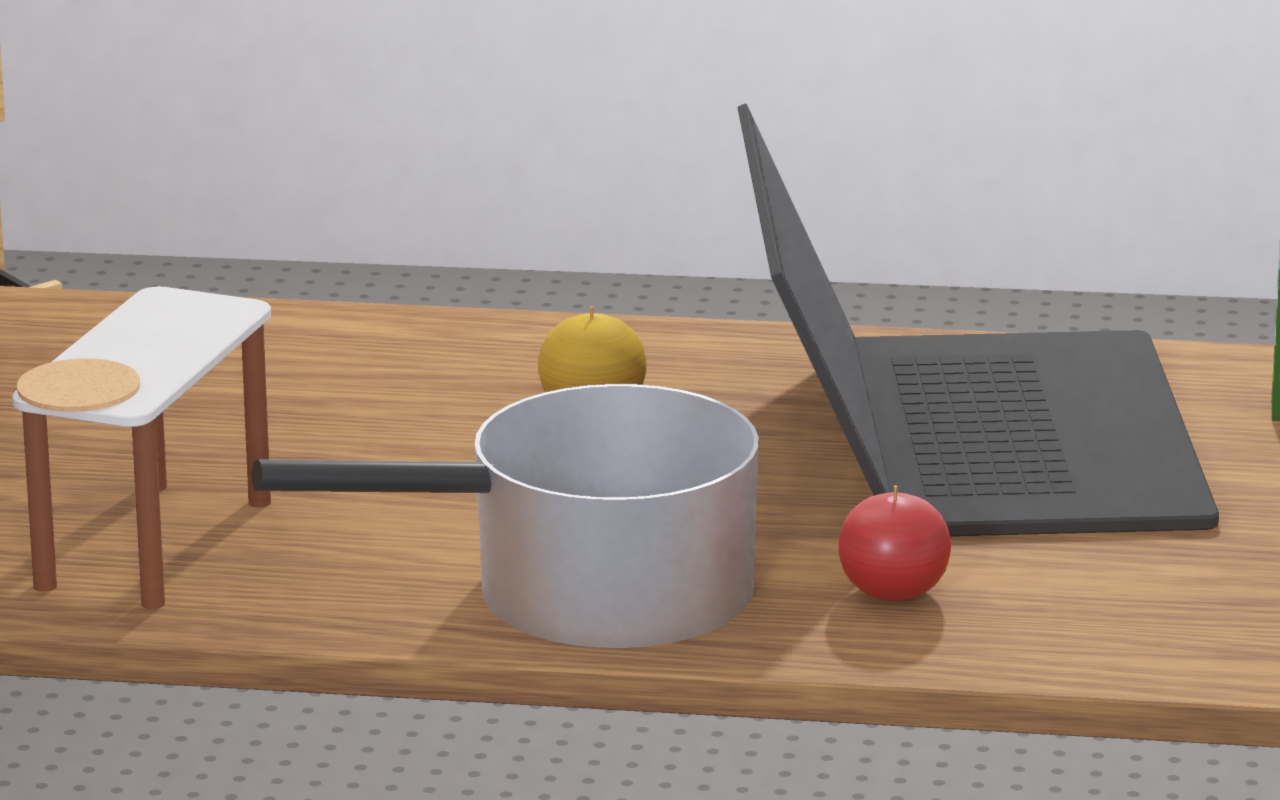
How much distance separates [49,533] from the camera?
3279mm

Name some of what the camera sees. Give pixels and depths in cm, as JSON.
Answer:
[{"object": "pot", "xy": [586, 542], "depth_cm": 317.4}]

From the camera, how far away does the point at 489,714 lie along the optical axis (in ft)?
16.410

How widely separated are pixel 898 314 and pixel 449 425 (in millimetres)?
2530

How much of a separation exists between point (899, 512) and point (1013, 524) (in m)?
0.156

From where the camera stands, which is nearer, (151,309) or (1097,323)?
(151,309)

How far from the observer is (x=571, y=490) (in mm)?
3362

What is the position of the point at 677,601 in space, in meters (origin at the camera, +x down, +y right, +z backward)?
(0.140, 0.026, -3.202)

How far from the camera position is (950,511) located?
133.13 inches

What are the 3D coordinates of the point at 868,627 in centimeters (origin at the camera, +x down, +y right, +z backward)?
(16.0, 16.0, -323.3)

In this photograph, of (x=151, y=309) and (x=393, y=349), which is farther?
(x=393, y=349)

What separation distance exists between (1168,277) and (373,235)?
106.3 centimetres

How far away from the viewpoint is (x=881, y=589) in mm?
3244

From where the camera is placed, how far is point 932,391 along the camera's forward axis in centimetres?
358.3

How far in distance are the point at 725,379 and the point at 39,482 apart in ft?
2.054

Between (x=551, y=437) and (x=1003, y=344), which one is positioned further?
(x=1003, y=344)

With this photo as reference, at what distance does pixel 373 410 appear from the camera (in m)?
3.588

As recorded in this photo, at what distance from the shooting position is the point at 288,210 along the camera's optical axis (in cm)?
619.7
